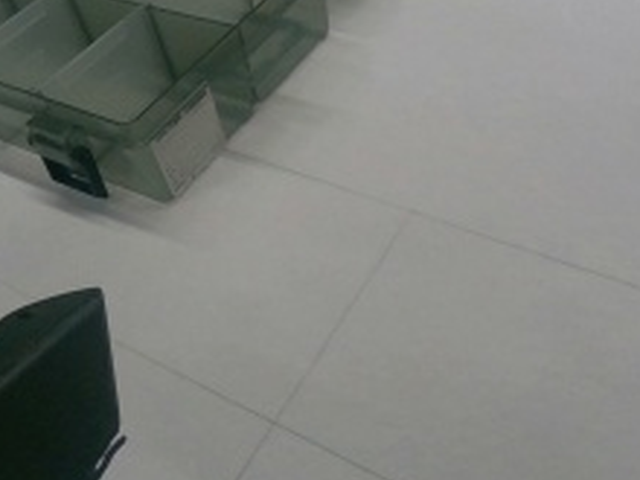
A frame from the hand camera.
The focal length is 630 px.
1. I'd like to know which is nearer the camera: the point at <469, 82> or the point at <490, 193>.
the point at <490, 193>
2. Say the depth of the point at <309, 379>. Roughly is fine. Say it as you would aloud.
nineteen centimetres
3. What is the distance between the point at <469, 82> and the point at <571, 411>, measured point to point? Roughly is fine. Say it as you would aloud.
fifteen centimetres
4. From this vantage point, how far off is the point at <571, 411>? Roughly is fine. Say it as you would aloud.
eighteen centimetres
